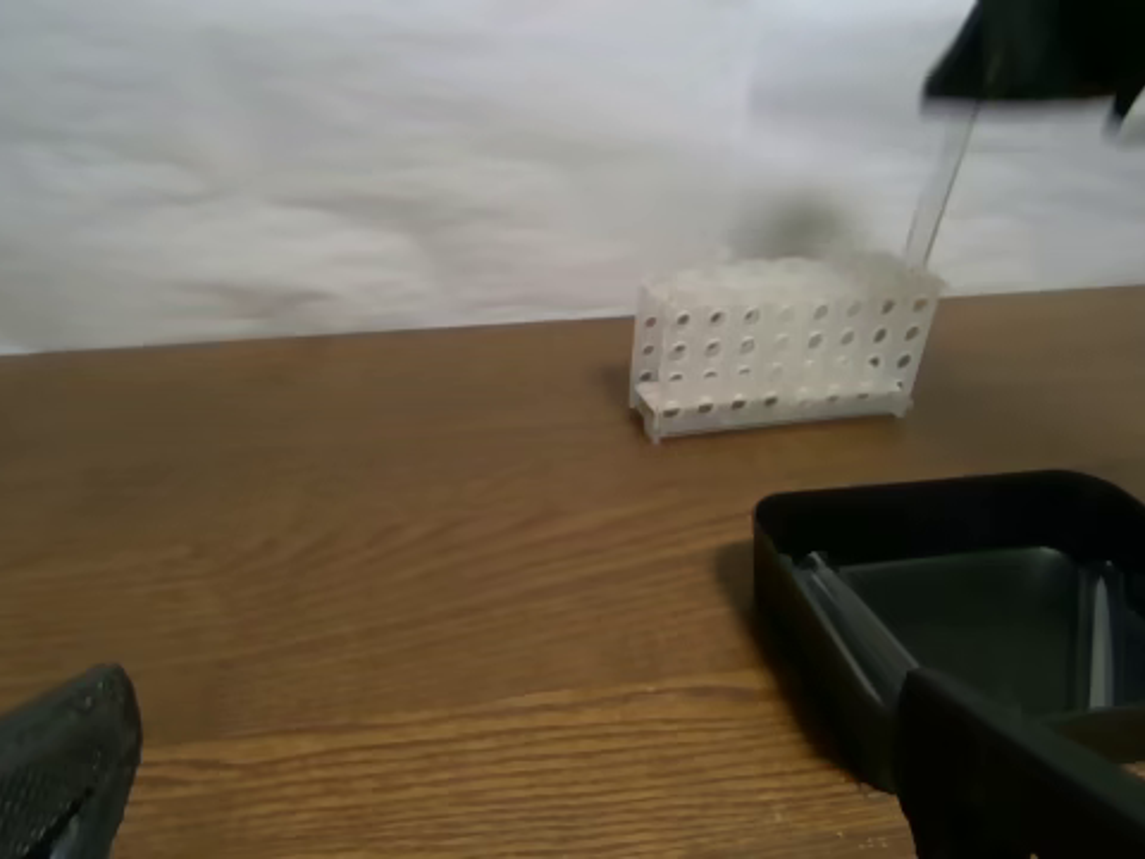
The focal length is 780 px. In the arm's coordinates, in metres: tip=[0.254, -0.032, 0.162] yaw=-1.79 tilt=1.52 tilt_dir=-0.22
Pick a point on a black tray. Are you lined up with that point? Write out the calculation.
Black tray: pixel (1041, 592)
Where the gripper would land if lowered straight down: below the image
Error right in the image: about 0.238 m
Error up in the image: about 0.224 m
Image right, in the arm's axes = (cos(yaw), sin(yaw)) = (cos(-1.79), sin(-1.79)) = (-0.217, -0.976)
Image up, in the arm's axes = (-sin(yaw), cos(yaw)) = (0.976, -0.217)
Move = error right * image right + error up * image up = 0.238 * (-0.217, -0.976) + 0.224 * (0.976, -0.217) = (0.167, -0.281) m
Goal = tip + move = (0.254, -0.032) + (0.167, -0.281) = (0.421, -0.313) m
Distance to move = sqrt(0.167^2 + (-0.281)^2) = 0.327 m
Lined up (within 0.02 m)? 0.327 >= 0.02, so no
